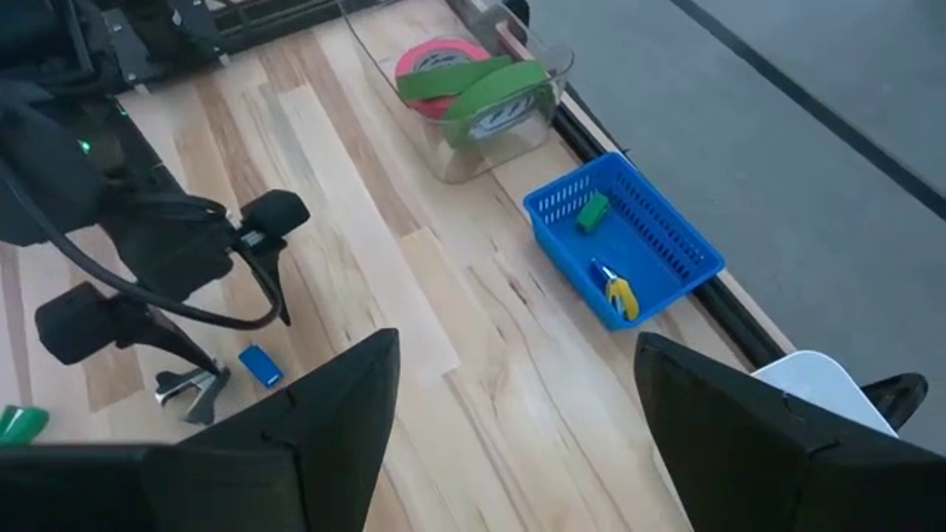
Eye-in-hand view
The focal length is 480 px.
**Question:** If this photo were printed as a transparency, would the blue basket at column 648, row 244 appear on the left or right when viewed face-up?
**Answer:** right

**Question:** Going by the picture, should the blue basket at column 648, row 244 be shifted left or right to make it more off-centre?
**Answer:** right

